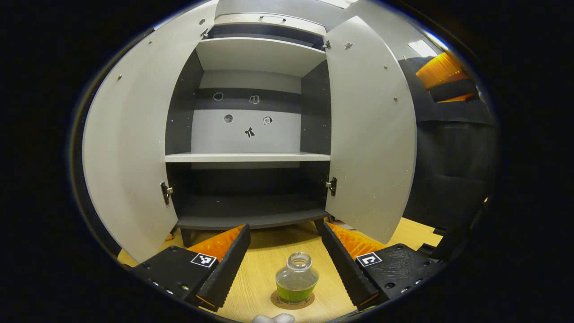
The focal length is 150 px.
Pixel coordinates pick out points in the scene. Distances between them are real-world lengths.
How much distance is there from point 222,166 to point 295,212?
13.40 inches

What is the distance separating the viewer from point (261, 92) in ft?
1.770

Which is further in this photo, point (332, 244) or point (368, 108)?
point (368, 108)

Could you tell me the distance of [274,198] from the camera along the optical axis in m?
0.539

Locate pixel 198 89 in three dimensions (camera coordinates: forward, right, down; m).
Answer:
(0.426, -0.375, -0.350)

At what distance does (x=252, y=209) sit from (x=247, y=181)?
179 millimetres

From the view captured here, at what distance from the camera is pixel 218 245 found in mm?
94

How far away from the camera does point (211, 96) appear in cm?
46.7

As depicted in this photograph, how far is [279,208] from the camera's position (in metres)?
0.448

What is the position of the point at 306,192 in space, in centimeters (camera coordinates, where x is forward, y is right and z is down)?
(56.0, 6.6, 12.6)

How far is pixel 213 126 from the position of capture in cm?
49.8

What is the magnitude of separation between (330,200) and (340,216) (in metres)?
0.064

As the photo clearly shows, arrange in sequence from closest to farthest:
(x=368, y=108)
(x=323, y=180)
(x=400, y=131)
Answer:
(x=400, y=131) < (x=368, y=108) < (x=323, y=180)

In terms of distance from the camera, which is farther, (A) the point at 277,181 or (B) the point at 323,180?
(A) the point at 277,181

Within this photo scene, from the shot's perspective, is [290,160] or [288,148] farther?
[288,148]

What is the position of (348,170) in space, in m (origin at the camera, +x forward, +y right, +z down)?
(0.339, 0.144, 0.016)

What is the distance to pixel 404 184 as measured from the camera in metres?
0.196

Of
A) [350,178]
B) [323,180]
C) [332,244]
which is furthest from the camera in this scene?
[323,180]

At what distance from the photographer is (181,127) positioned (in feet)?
1.151

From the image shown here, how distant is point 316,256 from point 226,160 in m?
0.385

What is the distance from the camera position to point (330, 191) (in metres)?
0.403

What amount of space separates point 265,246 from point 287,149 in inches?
17.44

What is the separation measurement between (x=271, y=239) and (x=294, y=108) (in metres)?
0.603
